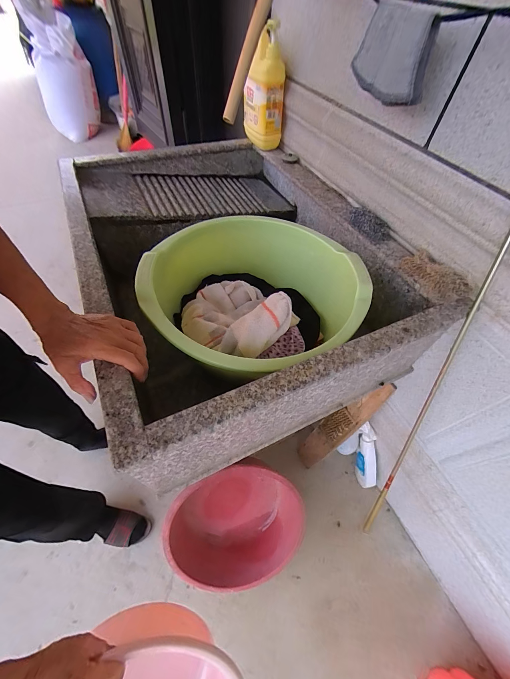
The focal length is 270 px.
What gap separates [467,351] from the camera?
510 mm

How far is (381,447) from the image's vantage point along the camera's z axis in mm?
882

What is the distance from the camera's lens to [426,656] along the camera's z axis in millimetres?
733

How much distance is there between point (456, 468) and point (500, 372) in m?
0.282

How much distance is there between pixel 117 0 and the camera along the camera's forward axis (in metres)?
1.478

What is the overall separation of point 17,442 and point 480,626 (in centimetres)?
153.1

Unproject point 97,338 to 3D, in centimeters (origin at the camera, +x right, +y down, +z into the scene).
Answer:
(-19.6, -0.1, 33.8)

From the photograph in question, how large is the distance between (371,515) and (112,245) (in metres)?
1.116

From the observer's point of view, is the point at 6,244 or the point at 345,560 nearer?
the point at 6,244

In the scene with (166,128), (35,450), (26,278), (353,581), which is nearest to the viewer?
(26,278)

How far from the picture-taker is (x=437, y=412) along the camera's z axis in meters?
0.616

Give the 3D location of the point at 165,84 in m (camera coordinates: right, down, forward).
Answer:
(-0.450, -1.284, 1.367)

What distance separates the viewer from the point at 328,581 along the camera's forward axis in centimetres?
81.6

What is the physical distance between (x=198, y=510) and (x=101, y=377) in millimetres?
706

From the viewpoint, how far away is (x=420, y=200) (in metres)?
0.494

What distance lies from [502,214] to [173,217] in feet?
2.106

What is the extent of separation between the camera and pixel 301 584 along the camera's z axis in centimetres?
81.1

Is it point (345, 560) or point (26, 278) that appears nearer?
point (26, 278)

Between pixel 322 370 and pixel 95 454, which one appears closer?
pixel 322 370

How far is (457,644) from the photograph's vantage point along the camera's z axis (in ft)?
2.456

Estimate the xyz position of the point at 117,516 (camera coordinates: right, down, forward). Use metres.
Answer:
(-0.422, 0.542, 0.832)

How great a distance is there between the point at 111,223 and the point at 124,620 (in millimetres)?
740

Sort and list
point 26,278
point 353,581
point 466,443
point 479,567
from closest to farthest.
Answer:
point 26,278, point 466,443, point 479,567, point 353,581
